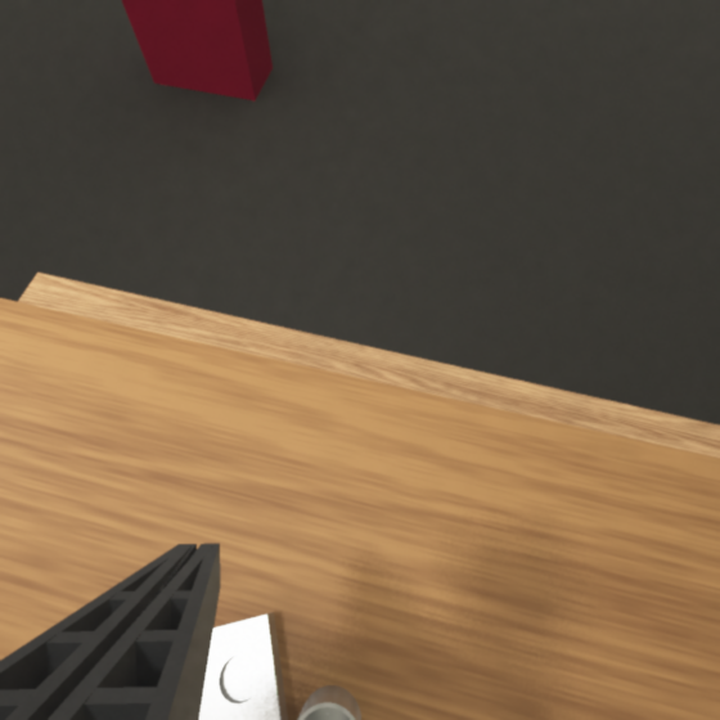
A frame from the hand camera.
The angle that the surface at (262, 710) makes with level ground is 0°.
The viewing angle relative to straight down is 26°.
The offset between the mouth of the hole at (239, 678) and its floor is 0.007 metres.
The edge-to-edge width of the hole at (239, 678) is 0.020 metres.
